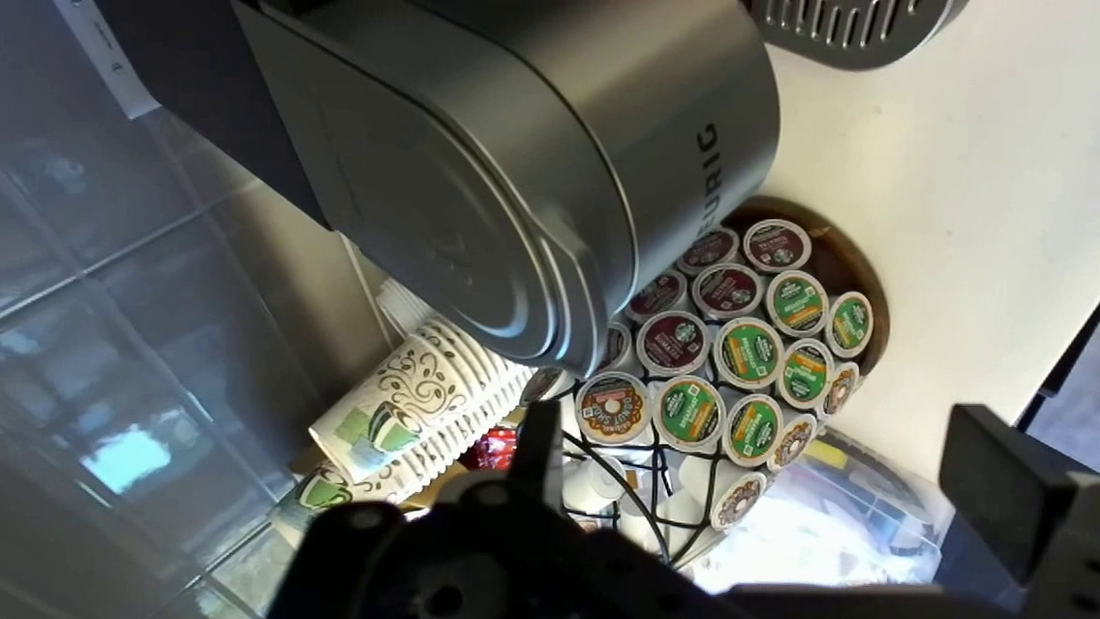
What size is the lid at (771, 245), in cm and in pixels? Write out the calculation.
Physical size ≈ 5.2 cm
Edges: (743, 245), (810, 245)
Size in pixels = 810 − 743 = 67 px
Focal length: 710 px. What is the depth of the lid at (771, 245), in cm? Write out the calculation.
Distance = focal length × physical size ÷ size in pixels = 710 × 5.2 ÷ 67 = 55.1 cm
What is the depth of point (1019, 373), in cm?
52.8
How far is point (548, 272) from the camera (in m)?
0.22
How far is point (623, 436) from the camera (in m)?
0.46
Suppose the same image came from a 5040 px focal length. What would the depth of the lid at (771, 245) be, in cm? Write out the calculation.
Distance = focal length × physical size ÷ size in pixels = 5040 × 5.2 ÷ 67 = 391.2 cm
